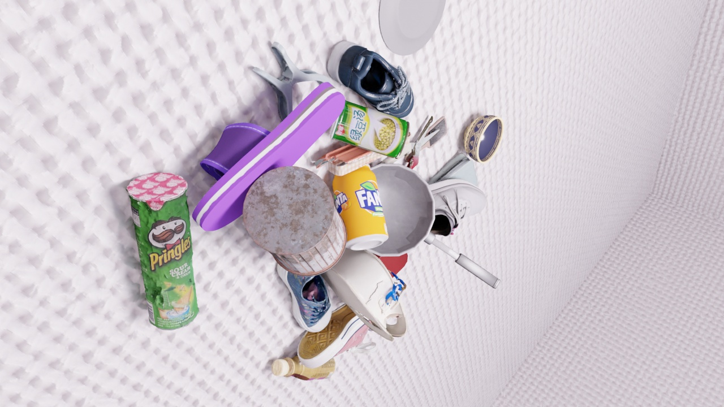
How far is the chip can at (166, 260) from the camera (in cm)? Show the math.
Edge pixels: (153, 173), (180, 327)
Real size across the line of sight ≈ 21.3 cm
Apparent size = √((180 − 153)² + (327 − 173)²) = 156 px
Focal length ≈ 520 px
Depth = focal length × real size ÷ apparent size = 520 × 21.3 ÷ 156 = 71.0 cm
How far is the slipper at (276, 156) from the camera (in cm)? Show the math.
Edge pixels: (201, 227), (339, 91)
Real size across the line of sight ≈ 27.3 cm
Apparent size = √((339 − 201)² + (227 − 91)²) = 194 px
Depth = focal length × real size ÷ apparent size = 520 × 27.3 ÷ 194 = 73.2 cm
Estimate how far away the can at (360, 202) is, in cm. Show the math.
Edge pixels: (351, 172), (368, 249)
Real size across the line of sight ≈ 13.9 cm
Apparent size = √((368 − 351)² + (249 − 172)²) = 79 px
Depth = focal length × real size ÷ apparent size = 520 × 13.9 ÷ 79 = 91.5 cm
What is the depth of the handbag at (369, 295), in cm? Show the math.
Edge pixels: (337, 261), (406, 330)
Real size across the line of sight ≈ 18.3 cm
Apparent size = √((406 − 337)² + (330 − 261)²) = 98 px
Depth = focal length × real size ÷ apparent size = 520 × 18.3 ÷ 98 = 97.1 cm
